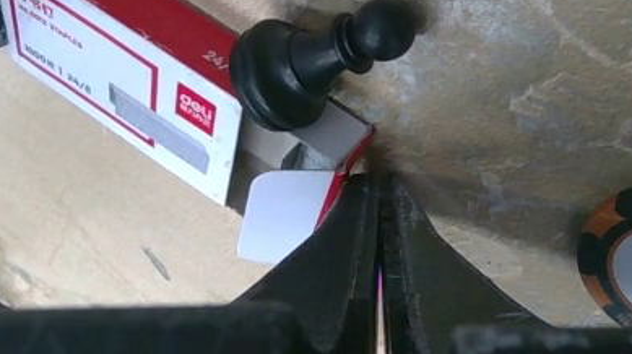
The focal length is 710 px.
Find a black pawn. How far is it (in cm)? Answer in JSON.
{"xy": [290, 60], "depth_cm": 12.5}
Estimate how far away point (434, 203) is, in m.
0.148
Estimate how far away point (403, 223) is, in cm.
10.9
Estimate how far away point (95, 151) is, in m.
0.212
